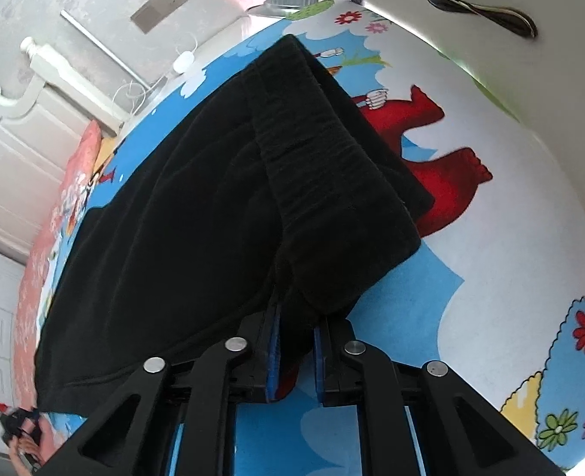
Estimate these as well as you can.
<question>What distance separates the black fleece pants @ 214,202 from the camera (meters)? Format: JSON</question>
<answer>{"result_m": 0.155}</answer>
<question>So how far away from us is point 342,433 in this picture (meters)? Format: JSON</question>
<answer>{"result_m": 0.105}</answer>
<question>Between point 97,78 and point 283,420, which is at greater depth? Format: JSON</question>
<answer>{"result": "point 97,78"}</answer>
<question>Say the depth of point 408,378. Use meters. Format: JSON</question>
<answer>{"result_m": 0.069}</answer>
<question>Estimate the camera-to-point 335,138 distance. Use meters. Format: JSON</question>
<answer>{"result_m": 0.122}</answer>
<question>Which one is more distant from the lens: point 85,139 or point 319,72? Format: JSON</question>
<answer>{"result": "point 85,139"}</answer>
